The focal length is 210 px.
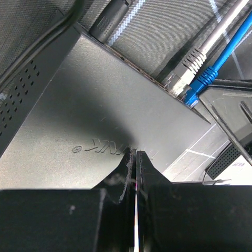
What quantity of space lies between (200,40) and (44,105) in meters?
0.114

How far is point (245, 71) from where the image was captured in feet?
0.674

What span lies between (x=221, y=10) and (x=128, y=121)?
0.315ft

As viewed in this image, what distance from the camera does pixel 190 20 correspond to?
0.124 meters

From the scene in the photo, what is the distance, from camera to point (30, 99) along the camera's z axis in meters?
0.085

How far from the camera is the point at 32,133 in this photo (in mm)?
91

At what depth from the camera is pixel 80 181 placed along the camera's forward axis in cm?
13.8

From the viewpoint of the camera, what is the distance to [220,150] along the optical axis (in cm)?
37.3

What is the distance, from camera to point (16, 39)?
0.087 m

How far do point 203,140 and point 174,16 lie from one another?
21.0 centimetres

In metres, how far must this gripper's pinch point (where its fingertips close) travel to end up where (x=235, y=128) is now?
0.090

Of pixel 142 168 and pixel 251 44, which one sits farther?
pixel 251 44

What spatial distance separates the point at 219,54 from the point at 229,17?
0.119ft

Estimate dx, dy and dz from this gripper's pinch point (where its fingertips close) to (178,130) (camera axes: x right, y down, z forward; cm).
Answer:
(3.5, -1.5, 1.5)

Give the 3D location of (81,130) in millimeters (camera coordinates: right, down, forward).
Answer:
(-22, 3, 106)

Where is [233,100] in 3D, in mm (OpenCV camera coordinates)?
(86, -20, 158)

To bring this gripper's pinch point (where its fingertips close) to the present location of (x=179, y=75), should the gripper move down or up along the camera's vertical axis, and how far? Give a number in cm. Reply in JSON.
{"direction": "up", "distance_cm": 5.3}

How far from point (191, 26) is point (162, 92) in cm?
5.0

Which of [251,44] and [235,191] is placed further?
[251,44]

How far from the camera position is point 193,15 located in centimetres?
12.2

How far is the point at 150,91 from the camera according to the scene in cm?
11.3

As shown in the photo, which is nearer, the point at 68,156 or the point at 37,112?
the point at 37,112

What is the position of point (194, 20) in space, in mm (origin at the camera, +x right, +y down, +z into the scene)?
(43, -66, 126)

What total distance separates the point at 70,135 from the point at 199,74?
12.0cm

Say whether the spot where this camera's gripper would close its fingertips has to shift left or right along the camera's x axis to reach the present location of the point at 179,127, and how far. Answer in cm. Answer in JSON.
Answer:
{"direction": "right", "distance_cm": 3.5}

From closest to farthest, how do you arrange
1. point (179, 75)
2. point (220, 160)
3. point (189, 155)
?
point (179, 75) < point (189, 155) < point (220, 160)

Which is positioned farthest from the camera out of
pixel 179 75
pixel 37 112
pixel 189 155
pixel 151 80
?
pixel 189 155
